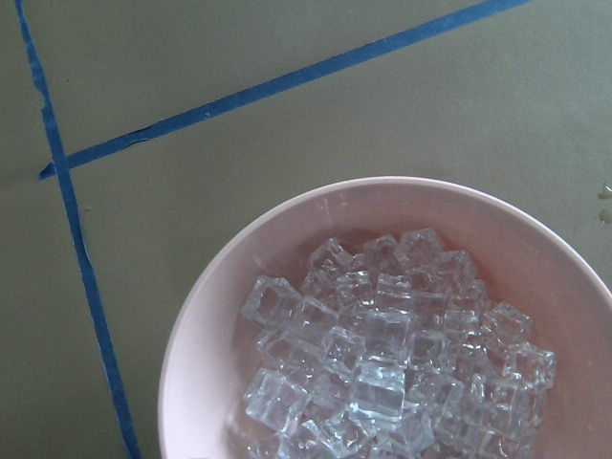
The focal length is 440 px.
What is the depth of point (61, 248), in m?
0.315
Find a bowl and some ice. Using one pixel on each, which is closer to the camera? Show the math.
Bowl: pixel (530, 268), depth ≈ 20.4 cm
Ice: pixel (273, 300), depth ≈ 24.7 cm
Depths: 20.4 < 24.7
Closer to the camera: bowl
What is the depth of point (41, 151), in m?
0.322
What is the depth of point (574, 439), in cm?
21.1
